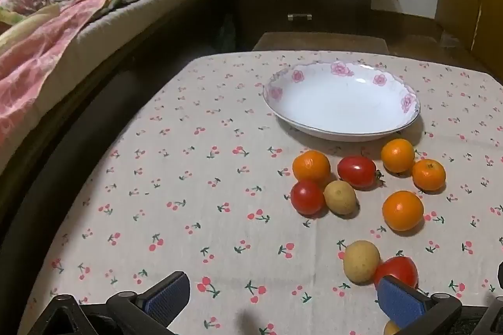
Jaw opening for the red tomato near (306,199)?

about 2.7 cm

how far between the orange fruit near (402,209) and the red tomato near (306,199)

about 7.9 cm

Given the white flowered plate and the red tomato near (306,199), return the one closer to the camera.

the red tomato

